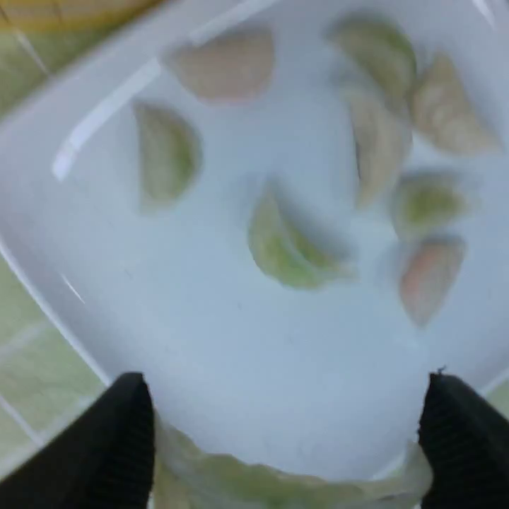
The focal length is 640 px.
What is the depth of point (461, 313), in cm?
31.3
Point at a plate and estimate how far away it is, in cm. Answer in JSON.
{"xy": [285, 370], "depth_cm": 28.9}
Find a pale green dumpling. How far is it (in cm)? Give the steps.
Pixel: (169, 140)
Edges: (165, 107), (173, 204)
Size in the image = √((173 - 165)² + (204 - 107)²) = 97 px
Actual size ≈ 3.9 cm
Depth = focal length · actual size / size in the image = 640 · 3.9 / 97 = 25.7 cm
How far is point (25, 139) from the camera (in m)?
0.231
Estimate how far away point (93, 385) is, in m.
0.269
